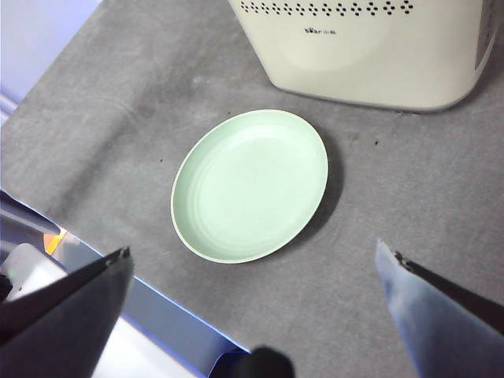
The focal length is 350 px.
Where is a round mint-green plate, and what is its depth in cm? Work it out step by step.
Location: (249, 185)
Edges: (188, 247), (310, 125)
Apparent span = √((310 − 188)² + (247 − 125)²) = 173 px
Physical span ≈ 19.7 cm
Depth = focal length × physical span ÷ apparent span = 350 × 19.7 ÷ 173 = 39.9 cm
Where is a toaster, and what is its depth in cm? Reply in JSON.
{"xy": [399, 54], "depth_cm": 31.3}
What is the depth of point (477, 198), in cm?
32.5
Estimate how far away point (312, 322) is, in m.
0.333
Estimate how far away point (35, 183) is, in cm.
61.5
